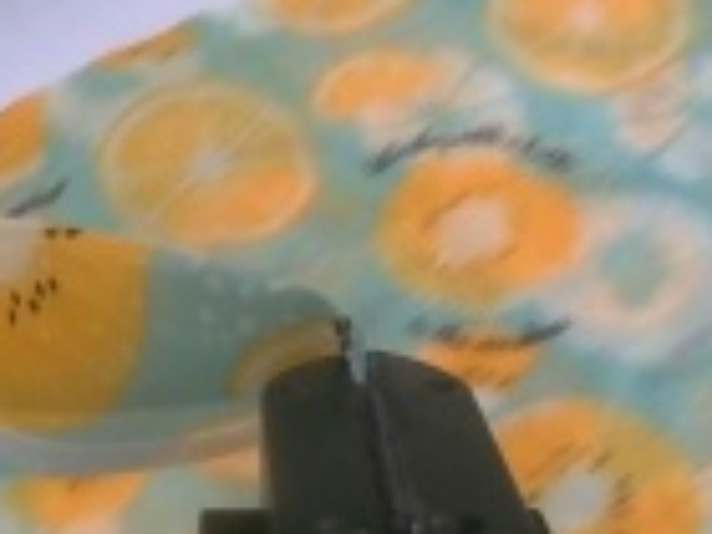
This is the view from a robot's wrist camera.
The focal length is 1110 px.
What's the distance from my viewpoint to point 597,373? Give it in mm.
237
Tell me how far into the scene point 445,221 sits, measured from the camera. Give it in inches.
10
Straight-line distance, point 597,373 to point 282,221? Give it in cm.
8
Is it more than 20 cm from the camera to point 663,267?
yes
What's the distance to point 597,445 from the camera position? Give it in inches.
9
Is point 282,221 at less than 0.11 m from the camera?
no
